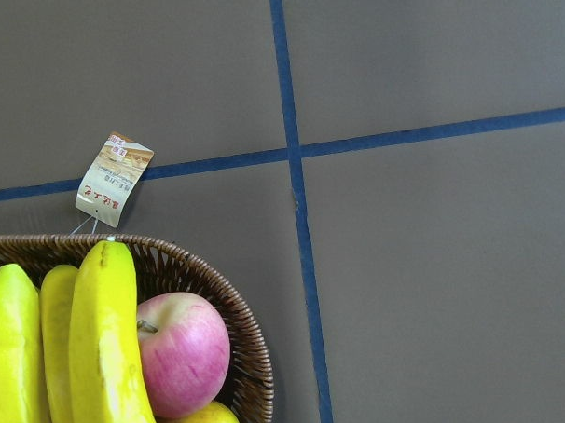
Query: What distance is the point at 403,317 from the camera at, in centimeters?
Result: approximately 34.1 cm
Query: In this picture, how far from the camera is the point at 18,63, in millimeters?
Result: approximately 375 mm
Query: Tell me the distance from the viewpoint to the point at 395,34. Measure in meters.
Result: approximately 0.337 m
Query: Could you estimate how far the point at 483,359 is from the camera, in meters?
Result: approximately 0.335 m
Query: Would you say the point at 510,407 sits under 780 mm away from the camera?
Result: yes
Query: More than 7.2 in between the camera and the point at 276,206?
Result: yes
